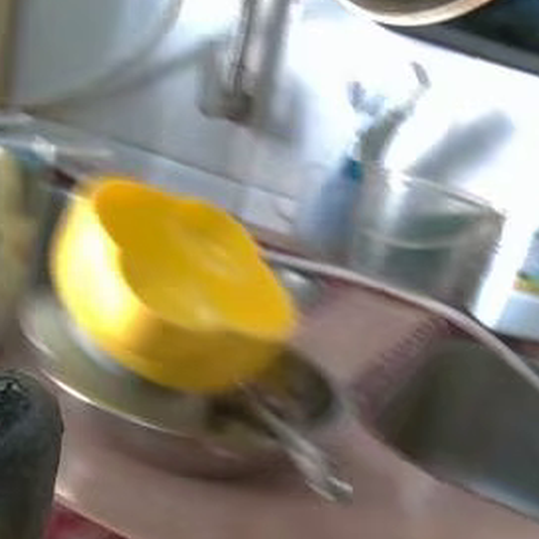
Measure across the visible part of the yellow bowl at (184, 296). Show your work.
Real span ≈ 10.2 cm
Edge pixels: (65, 216), (274, 356)
Span in the image = √((274 − 65)² + (356 − 216)²) = 252 px
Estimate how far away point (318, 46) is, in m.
0.745
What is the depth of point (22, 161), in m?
0.332
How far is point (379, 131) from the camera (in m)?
0.675
